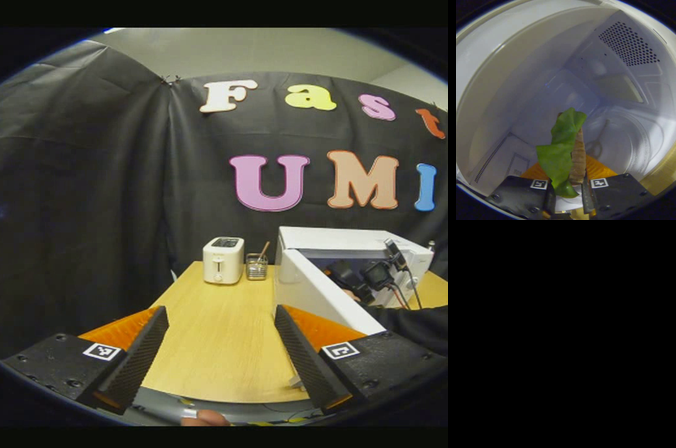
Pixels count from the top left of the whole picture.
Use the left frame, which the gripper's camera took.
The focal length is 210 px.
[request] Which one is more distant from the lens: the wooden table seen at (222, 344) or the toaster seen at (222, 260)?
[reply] toaster
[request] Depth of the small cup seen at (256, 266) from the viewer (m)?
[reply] 0.760
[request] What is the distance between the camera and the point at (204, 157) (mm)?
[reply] 809
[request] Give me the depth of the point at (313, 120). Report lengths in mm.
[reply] 700
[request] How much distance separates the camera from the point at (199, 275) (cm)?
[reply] 79.8
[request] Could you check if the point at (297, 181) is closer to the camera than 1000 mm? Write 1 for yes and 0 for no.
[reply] 1
